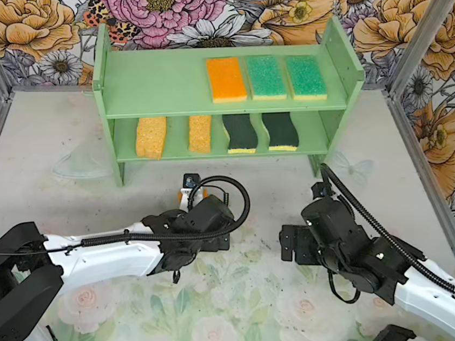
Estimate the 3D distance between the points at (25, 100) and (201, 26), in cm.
57.2
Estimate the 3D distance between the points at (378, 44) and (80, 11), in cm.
84.1
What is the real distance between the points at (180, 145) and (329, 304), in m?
0.454
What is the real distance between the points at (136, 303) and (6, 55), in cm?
79.1
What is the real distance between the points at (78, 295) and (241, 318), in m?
0.336
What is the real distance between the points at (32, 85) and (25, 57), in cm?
11.2
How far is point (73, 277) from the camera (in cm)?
48.6
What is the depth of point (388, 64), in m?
1.241
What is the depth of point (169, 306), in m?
0.841
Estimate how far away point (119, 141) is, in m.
0.950
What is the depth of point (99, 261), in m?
0.516
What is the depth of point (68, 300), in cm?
84.8
